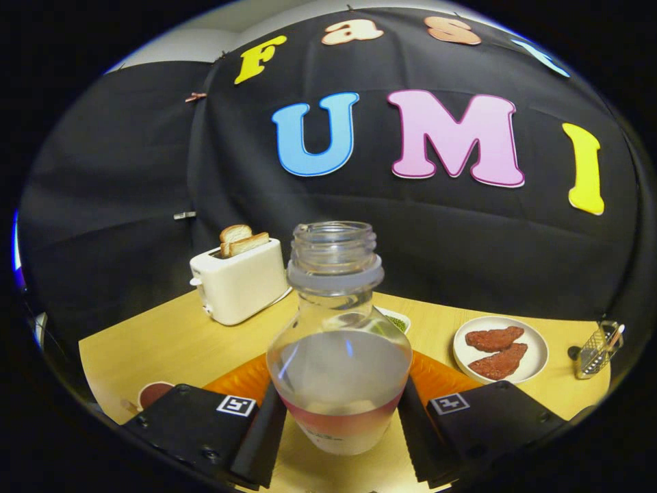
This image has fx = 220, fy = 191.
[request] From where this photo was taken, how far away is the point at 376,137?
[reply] approx. 53.2 centimetres
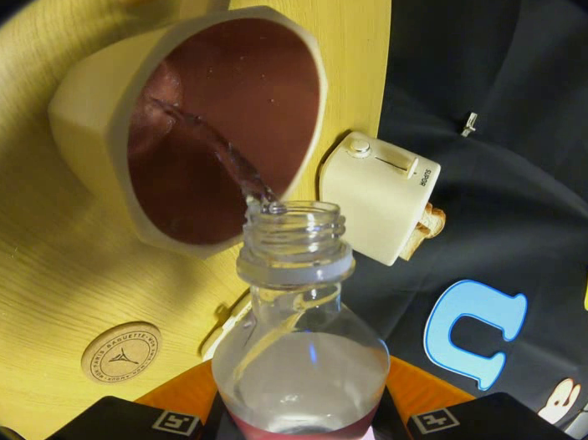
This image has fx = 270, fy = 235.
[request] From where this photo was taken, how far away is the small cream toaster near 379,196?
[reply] approx. 35.2 centimetres
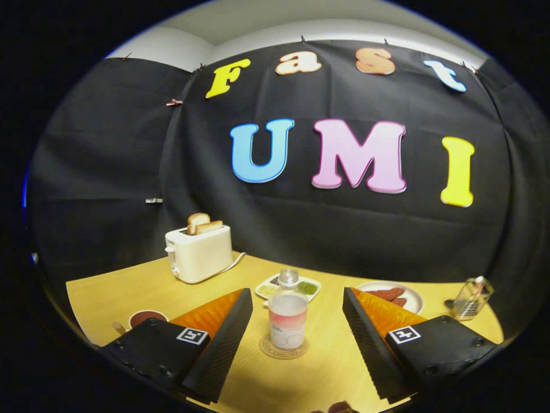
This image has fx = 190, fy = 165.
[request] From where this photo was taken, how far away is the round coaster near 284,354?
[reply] approx. 22.8 centimetres
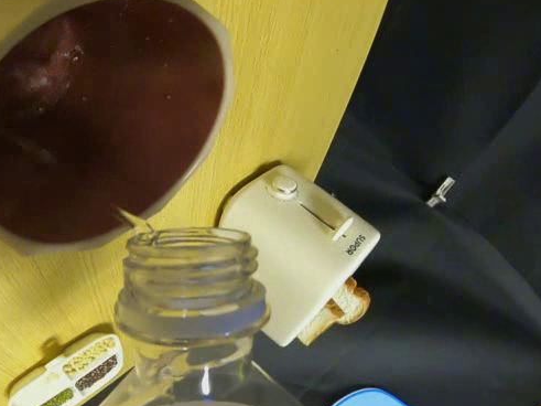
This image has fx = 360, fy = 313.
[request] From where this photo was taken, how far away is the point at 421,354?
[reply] approx. 72.7 centimetres
